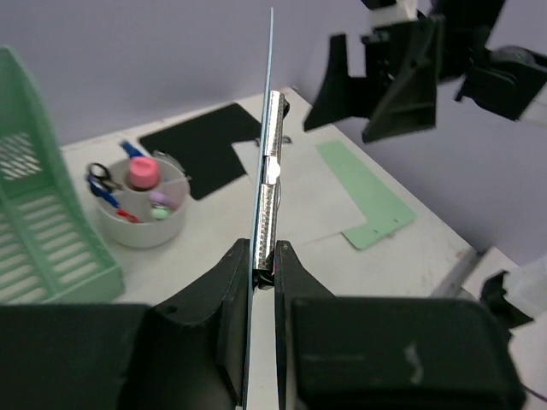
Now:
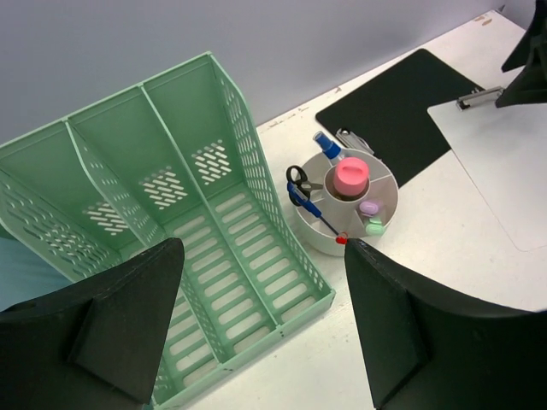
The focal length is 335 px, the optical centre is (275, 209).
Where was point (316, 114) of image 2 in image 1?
[139, 139]
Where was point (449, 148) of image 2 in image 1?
[245, 172]
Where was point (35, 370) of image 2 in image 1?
on the gripper
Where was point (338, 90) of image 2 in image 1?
[162, 122]
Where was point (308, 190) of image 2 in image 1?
[112, 188]
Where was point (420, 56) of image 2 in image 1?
[233, 108]
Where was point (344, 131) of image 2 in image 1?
[162, 152]
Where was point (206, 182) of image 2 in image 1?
[7, 176]
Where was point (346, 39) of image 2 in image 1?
[165, 80]
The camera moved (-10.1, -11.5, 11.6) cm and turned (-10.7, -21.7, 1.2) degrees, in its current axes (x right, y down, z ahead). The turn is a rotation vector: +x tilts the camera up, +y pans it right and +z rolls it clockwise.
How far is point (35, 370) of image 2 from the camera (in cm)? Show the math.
Same point in image 1: it moves with the camera, so can't triangulate
Depth ≈ 6.1 cm
